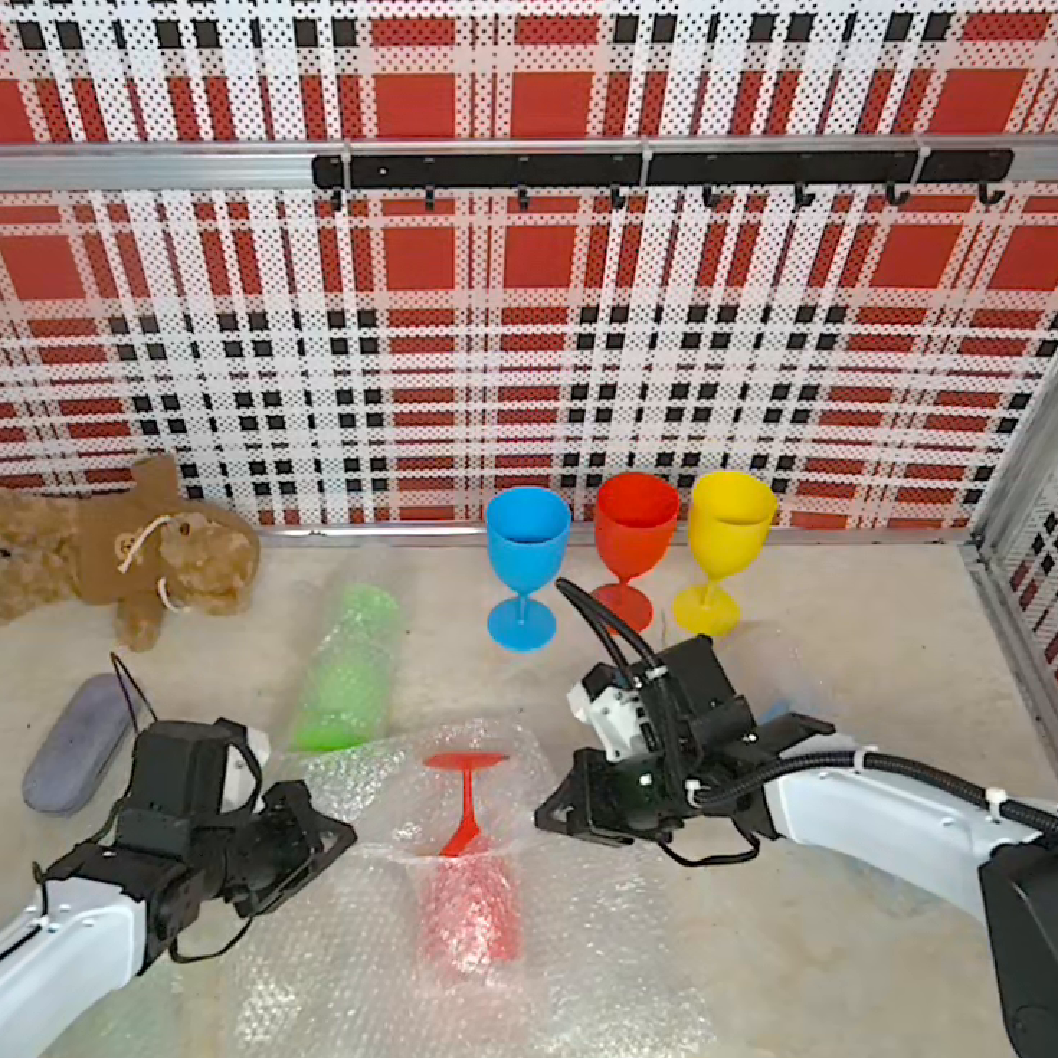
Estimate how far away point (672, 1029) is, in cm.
83.3
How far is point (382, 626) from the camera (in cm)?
107.3
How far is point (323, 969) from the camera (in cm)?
86.3
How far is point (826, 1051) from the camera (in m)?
0.86
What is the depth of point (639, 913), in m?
0.90
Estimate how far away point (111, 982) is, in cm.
60.2
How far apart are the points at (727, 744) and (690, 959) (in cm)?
25.5
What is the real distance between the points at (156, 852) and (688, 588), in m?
0.70
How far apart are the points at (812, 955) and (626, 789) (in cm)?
25.5
